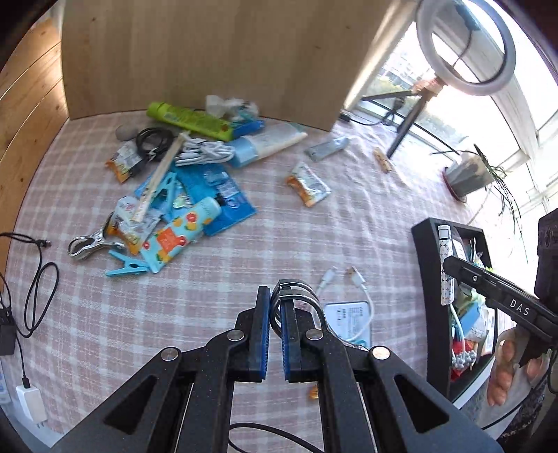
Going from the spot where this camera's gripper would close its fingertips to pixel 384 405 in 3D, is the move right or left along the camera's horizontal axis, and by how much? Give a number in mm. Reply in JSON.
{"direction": "right", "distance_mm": 33}

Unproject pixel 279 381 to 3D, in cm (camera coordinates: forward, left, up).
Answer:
(19.7, -0.4, -15.9)

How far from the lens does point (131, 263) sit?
19.0 cm

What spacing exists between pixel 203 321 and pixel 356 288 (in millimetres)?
192

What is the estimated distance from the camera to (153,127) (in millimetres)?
268

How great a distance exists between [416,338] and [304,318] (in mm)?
296

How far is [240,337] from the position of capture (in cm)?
7.6

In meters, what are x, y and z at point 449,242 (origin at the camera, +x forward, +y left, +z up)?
(0.269, -0.285, -0.010)

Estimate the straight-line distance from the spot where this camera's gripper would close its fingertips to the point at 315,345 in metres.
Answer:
0.060

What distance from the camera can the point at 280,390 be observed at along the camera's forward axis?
19.3cm

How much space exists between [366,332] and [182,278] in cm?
21.7

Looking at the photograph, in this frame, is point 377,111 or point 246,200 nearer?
point 246,200

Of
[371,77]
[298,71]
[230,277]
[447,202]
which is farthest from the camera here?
[447,202]

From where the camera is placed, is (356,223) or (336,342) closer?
(336,342)

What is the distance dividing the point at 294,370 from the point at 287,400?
0.187 meters

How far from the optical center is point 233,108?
28.3cm

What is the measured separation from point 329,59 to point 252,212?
10.58 inches

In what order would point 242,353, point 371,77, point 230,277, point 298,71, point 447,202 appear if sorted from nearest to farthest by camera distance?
point 242,353 < point 230,277 < point 298,71 < point 371,77 < point 447,202

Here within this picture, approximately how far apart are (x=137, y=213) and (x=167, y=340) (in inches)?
5.41

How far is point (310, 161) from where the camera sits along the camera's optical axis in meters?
0.320

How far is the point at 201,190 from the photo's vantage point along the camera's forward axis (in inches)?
9.59

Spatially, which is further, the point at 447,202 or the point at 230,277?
the point at 447,202

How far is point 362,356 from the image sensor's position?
0.067 metres

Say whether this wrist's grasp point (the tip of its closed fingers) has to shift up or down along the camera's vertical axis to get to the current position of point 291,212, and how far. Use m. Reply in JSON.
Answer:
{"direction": "up", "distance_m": 0.066}

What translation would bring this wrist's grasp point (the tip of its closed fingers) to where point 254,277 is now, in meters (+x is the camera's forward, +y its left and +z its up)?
(0.103, 0.023, -0.011)

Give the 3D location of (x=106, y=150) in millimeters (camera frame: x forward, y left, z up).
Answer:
(234, 261, 133)

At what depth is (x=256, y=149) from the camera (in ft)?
0.876
